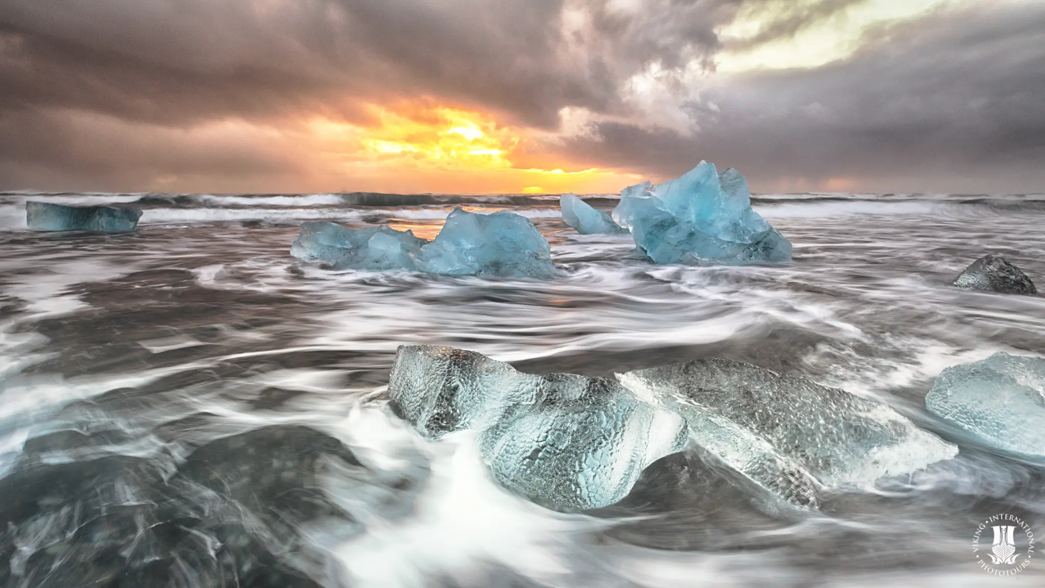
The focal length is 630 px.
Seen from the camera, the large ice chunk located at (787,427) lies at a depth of 117.1 cm.
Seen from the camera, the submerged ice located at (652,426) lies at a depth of 117.3 cm.
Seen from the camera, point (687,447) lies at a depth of 124.4 cm.
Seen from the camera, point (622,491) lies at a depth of 111.3 cm.
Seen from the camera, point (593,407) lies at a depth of 113.5 cm.
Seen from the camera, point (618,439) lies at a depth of 110.9 cm.
